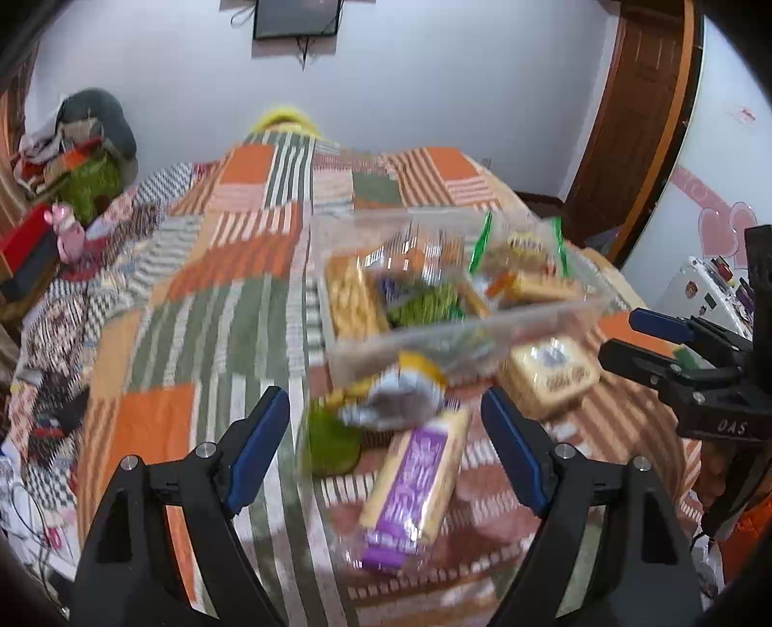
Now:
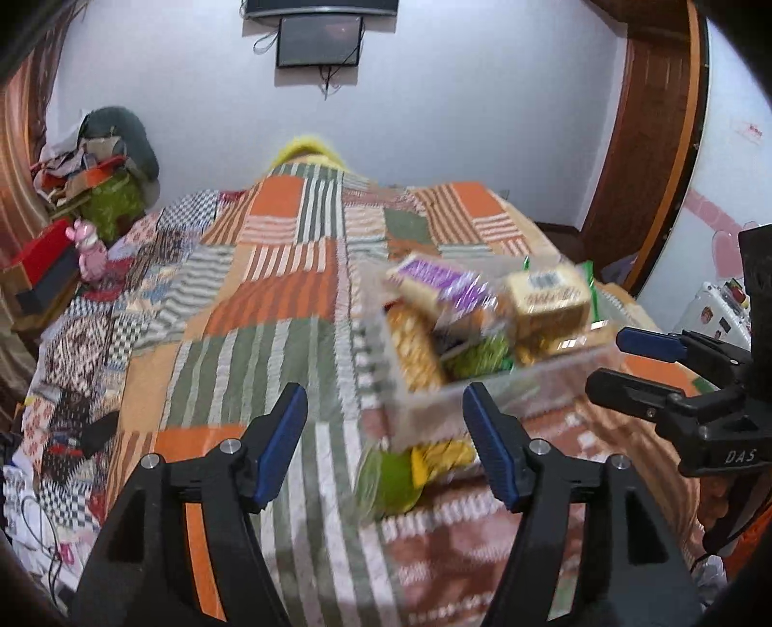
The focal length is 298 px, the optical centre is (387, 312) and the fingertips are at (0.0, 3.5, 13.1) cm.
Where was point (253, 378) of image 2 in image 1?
[205, 338]
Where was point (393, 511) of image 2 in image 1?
[331, 472]
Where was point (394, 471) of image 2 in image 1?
[334, 429]
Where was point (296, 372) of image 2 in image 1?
[245, 329]
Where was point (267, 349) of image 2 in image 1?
[220, 309]
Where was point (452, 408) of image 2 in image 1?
[392, 358]
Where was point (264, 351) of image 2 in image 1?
[218, 311]
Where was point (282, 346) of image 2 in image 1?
[234, 304]
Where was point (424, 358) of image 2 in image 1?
[362, 306]
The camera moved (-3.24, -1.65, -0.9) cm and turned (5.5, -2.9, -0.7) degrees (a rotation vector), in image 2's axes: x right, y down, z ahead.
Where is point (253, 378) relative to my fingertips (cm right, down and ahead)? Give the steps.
Same point in image 1: (205, 338)
Lens distortion: too large to triangulate
Depth ≈ 25.3 cm
Right of the camera ≈ -12.5 cm
Down from the camera ≈ 6.2 cm
Offset = (right, down, depth) − fingertips = (-12.5, 6.2, 25.3) − (0.0, 3.5, 13.1) = (-12.5, 2.7, 12.2) cm
Would closing now pinch that exact spot? no
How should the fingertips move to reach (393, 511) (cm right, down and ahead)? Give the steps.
Same point in image 1: (331, 472)
Lens distortion: too large to triangulate
Depth ≈ 16.7 cm
Right of the camera ≈ 0.4 cm
Down from the camera ≈ 13.4 cm
Offset = (right, down, depth) − fingertips = (0.4, 13.4, 16.7) − (0.0, 3.5, 13.1) = (0.4, 9.9, 3.6) cm
Would closing now pinch that exact spot? no
